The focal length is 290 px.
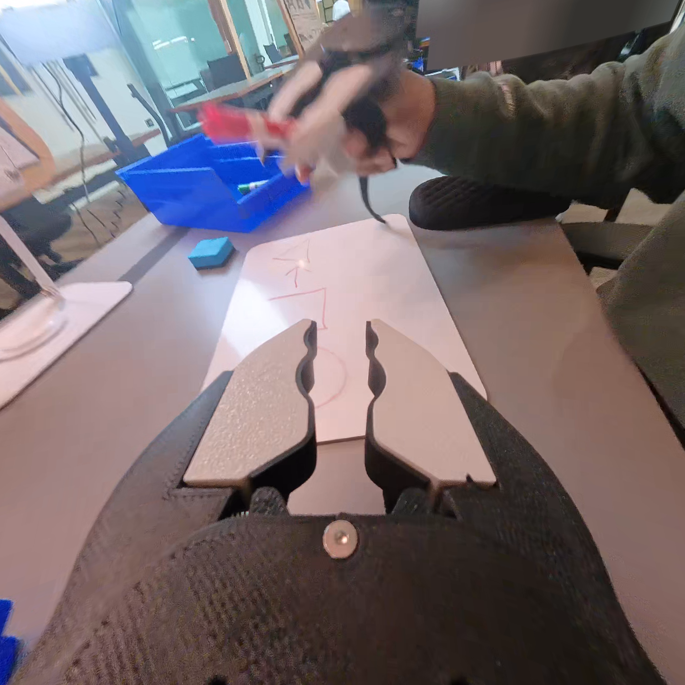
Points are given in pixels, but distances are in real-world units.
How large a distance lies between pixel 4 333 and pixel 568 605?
24.13 inches

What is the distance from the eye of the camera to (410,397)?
8.5 cm

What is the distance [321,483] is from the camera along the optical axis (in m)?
0.19

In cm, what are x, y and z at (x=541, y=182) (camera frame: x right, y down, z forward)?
(21.2, -17.1, 30.7)

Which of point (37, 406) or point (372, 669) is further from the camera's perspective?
point (37, 406)

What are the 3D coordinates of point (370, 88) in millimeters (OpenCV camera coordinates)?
(20, -180, 204)

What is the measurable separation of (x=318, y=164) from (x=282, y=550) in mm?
738

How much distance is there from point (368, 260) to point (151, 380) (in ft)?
0.88

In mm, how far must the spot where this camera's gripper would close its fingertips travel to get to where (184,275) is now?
368

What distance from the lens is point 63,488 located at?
0.22 meters

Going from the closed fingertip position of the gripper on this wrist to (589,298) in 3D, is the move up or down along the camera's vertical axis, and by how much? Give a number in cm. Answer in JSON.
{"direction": "up", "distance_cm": 2.9}

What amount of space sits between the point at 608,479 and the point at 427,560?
0.18 m

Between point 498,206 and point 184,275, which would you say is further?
point 184,275

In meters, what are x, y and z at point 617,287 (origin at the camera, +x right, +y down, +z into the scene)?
(0.212, -0.042, 0.221)

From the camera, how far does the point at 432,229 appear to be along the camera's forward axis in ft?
1.20

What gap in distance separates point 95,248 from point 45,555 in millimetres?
3576

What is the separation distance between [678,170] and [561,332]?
0.22 meters

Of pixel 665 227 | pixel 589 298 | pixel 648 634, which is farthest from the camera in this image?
pixel 589 298

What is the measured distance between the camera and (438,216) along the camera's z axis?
0.35m

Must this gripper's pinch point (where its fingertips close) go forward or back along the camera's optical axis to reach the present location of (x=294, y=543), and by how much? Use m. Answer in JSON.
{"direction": "back", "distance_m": 0.095}

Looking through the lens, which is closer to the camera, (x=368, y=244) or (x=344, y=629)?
(x=344, y=629)

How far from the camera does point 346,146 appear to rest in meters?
0.23

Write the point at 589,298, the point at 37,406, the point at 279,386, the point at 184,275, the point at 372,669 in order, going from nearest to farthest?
1. the point at 372,669
2. the point at 279,386
3. the point at 589,298
4. the point at 37,406
5. the point at 184,275

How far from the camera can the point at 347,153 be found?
0.788 feet

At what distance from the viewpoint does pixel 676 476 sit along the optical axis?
0.499ft

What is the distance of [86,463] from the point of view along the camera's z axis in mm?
232

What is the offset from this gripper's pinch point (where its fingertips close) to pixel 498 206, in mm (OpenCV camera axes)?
(180, -149, 188)
